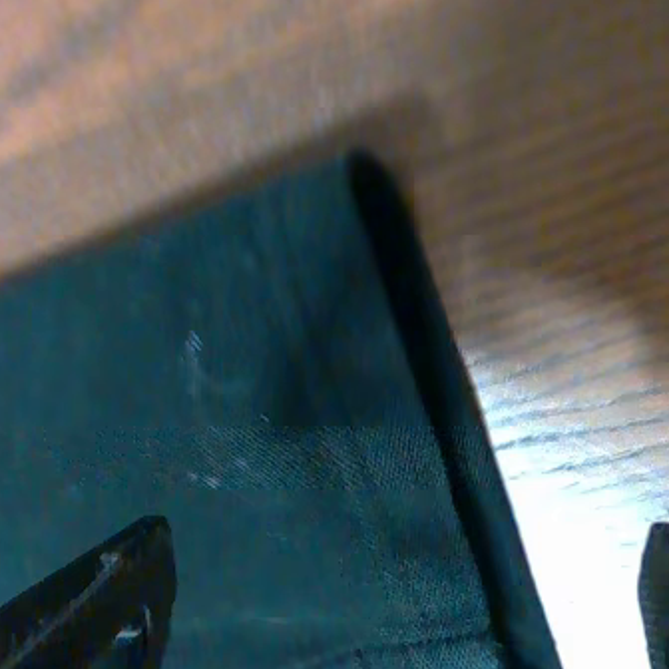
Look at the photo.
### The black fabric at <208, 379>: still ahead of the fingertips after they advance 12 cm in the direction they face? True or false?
False

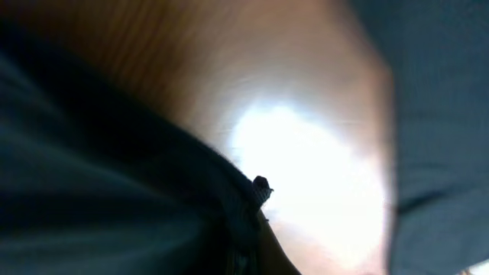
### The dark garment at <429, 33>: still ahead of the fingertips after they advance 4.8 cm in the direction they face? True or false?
True

